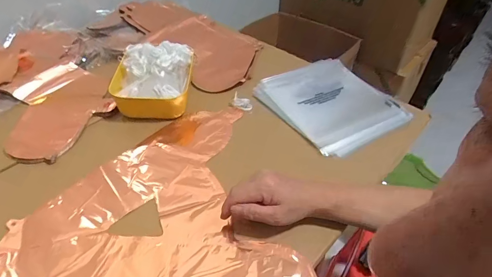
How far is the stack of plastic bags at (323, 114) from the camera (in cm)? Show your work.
Endpoints: (254, 89), (412, 118)
Real size ~ 31.7 cm
Size in pixels = sqrt((412 - 254)**2 + (118 - 89)**2) = 161 px
Focal length ~ 310 px
Distance from the camera = focal length * real size / size in pixels = 310 * 31.7 / 161 = 61.0 cm
